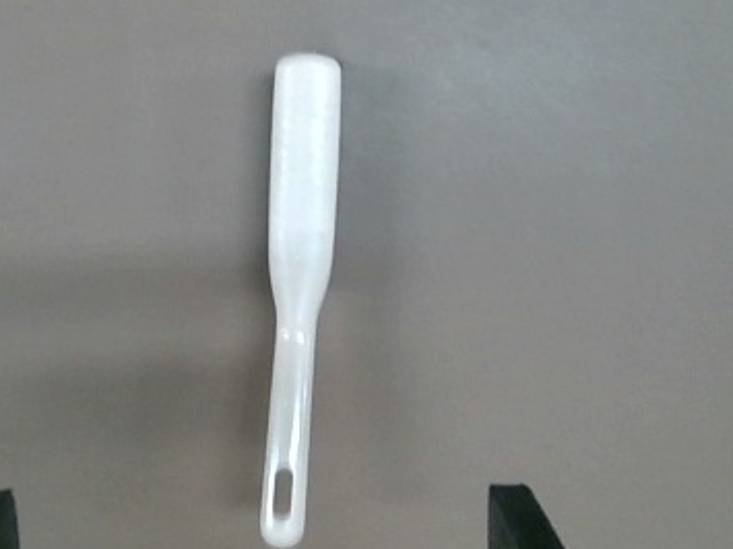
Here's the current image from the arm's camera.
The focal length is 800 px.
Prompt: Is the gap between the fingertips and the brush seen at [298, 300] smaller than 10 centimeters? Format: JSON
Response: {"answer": false}

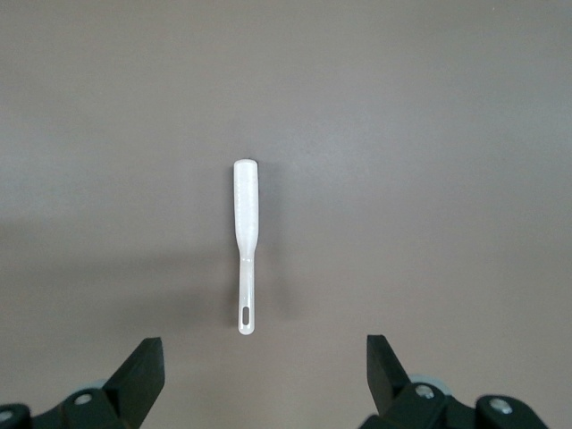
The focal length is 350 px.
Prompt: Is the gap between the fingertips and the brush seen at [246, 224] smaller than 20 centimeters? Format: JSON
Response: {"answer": false}

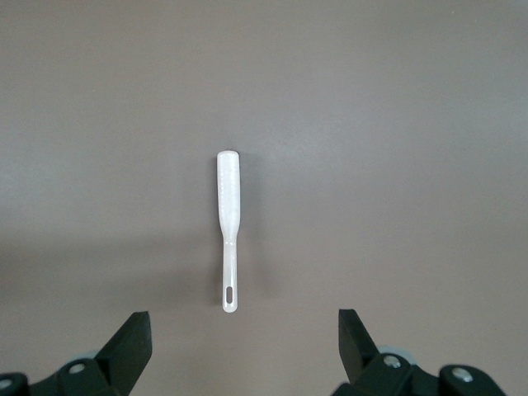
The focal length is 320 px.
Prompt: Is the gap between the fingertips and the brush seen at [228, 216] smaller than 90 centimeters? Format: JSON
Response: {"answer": true}

